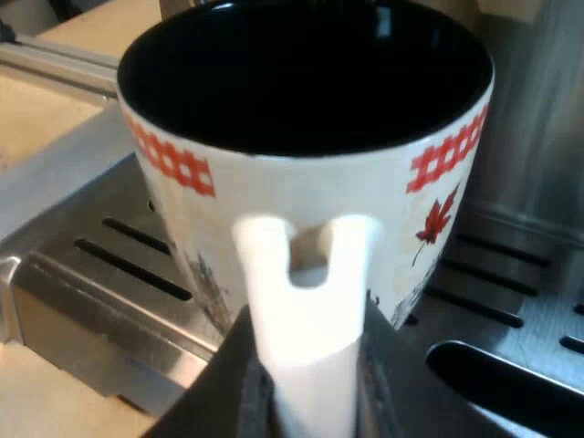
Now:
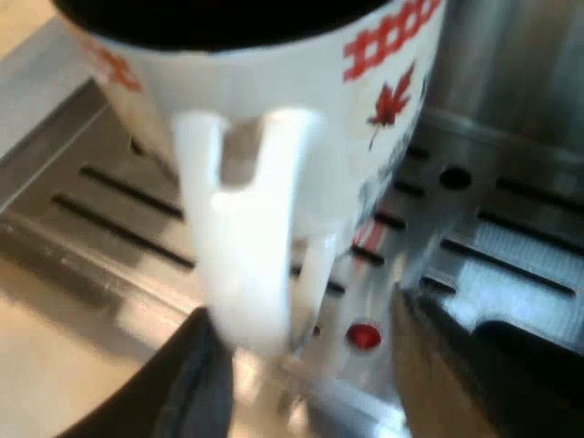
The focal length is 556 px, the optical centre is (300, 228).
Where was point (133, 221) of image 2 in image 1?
[144, 261]
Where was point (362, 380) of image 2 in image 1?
hidden
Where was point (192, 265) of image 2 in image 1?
[191, 296]
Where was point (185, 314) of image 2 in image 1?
[181, 335]
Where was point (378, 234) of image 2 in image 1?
hidden
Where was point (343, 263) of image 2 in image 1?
hidden
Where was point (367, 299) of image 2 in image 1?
hidden
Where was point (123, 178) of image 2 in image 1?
[139, 228]
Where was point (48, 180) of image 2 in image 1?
[74, 230]
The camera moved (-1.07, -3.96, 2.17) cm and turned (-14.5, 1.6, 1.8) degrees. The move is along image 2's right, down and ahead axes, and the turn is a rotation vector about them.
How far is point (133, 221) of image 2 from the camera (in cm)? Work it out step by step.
Match in image 1: (144, 261)
Lens distortion: small
With the camera's turn undone = (144, 261) rotated by (14.5, -1.6, -1.8) degrees = (123, 124)
Parallax in y = 124 − 221 = -97 px
Pixels from centre = 124 − 228 = -104 px
Depth = (focal length × move down − pixels from centre × move ahead) / parallax = (556 × (-3.96) − (-104) × 2.17) / (-97) = (-2201.76 − (-225.68)) / (-97) = -1976.08 / (-97) = 20.4 cm
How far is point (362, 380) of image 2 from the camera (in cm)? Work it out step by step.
Match in image 1: hidden, so can't triangulate
Depth ≈ 16.3 cm
